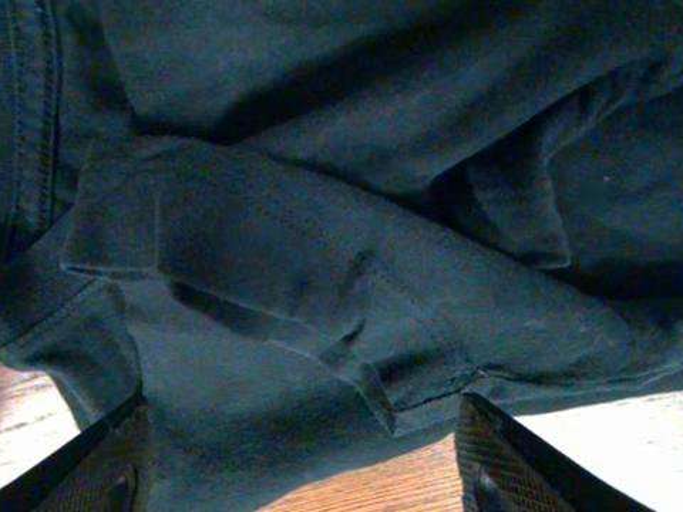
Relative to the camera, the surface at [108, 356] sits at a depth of 13 centimeters.
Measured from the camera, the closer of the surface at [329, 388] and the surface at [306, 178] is the surface at [306, 178].
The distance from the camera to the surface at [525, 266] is 13 centimeters.
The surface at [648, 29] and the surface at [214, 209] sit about 11 centimeters from each other.
